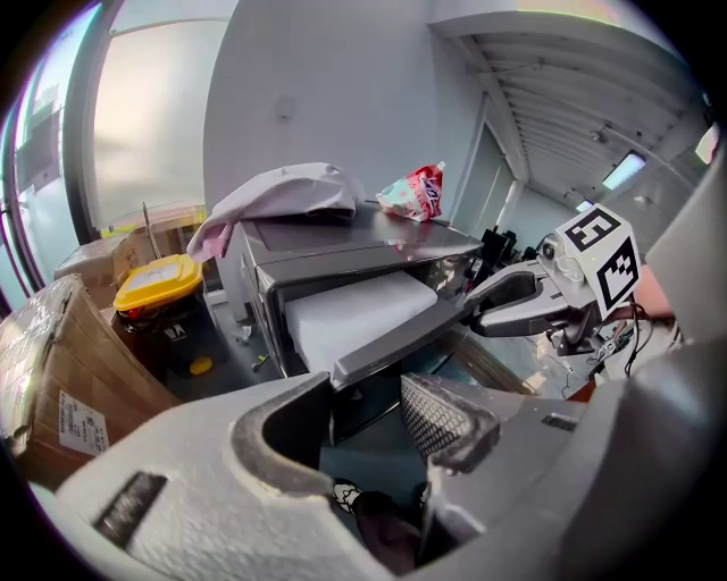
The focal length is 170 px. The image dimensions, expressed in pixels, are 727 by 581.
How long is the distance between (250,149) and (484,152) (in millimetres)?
3118

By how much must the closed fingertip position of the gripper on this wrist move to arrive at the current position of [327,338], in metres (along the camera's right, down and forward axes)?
(-0.036, -0.013, 0.023)

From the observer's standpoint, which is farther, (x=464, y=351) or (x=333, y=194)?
(x=464, y=351)

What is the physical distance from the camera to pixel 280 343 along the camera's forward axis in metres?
0.155

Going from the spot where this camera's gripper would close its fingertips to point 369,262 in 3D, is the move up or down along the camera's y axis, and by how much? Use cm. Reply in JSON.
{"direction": "up", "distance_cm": 8.1}

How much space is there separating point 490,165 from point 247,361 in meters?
4.097

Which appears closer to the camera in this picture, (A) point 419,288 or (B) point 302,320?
(B) point 302,320

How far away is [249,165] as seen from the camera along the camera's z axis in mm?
618

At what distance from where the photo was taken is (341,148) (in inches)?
32.58

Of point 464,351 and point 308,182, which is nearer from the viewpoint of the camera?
point 308,182

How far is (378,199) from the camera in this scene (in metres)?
0.492

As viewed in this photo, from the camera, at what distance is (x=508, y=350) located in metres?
1.405

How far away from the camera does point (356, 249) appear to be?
202 mm

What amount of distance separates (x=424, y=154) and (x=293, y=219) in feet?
4.962

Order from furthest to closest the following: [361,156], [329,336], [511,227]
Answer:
[511,227]
[361,156]
[329,336]

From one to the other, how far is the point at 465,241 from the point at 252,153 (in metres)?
0.958

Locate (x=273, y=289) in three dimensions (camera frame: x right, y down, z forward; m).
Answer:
(-0.069, 0.001, 0.123)

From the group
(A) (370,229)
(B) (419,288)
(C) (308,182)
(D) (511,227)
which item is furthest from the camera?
(D) (511,227)

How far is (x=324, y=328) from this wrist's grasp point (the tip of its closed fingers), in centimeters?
5.5

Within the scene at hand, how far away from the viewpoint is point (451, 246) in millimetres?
309

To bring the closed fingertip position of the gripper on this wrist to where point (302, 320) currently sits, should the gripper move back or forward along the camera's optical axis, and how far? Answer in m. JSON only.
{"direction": "forward", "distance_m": 0.031}

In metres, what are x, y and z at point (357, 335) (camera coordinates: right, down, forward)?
(-0.005, 0.039, 0.139)

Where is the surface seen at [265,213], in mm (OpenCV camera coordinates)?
(-150, -116, 231)

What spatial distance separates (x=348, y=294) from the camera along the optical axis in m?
0.177

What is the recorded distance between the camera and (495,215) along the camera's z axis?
353.1cm

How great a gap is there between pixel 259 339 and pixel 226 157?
997mm

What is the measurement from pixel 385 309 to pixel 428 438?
0.365 ft
